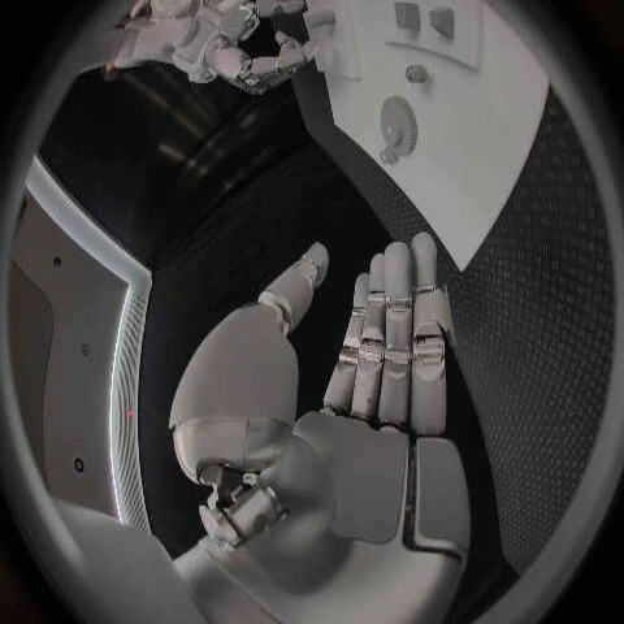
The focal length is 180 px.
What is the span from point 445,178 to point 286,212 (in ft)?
4.471

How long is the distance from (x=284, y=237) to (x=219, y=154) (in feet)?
3.015

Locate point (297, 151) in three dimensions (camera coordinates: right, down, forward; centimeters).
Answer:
(-18.0, -130.1, 150.5)

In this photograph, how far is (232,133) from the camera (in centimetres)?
111.7

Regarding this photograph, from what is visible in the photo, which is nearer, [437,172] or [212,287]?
[437,172]

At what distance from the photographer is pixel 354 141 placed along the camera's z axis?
11.29 inches

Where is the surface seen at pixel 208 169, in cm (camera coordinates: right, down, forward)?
(-97.3, -105.7, 126.1)

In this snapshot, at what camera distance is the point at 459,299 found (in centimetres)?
19.5

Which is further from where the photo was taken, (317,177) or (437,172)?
(317,177)

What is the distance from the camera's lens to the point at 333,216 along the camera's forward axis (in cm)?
122.1

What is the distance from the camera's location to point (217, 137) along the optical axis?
1.086 m

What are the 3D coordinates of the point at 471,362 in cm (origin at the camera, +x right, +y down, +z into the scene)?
(23.2, 5.7, 20.2)

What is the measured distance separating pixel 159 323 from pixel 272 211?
1.433m

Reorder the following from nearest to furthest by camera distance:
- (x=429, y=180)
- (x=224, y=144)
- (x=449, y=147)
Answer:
(x=449, y=147) < (x=429, y=180) < (x=224, y=144)

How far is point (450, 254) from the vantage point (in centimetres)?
18.1

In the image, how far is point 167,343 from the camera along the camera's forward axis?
130.1 cm

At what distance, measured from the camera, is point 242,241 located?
4.466ft

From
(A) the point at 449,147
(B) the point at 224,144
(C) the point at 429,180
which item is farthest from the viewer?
(B) the point at 224,144

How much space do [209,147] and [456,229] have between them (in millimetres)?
1788

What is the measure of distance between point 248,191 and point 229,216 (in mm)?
274

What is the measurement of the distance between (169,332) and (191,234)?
86.9 centimetres

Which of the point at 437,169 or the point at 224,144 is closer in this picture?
the point at 437,169

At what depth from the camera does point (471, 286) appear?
16.3 centimetres
